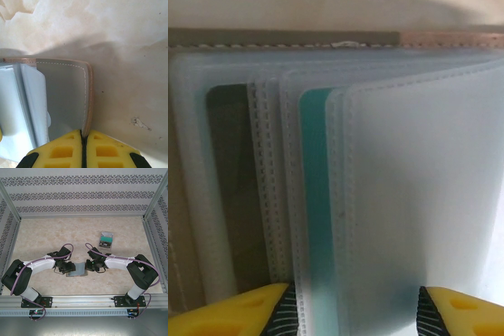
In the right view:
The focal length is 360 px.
* **the teal card located at [315, 224] sideways distance from gripper (cm; count right as positive):** -1
* **the dark olive card located at [236, 198] sideways distance from gripper (cm; positive means right):** -3
* **the teal card located at [315, 224] depth from viewpoint (cm):** 8
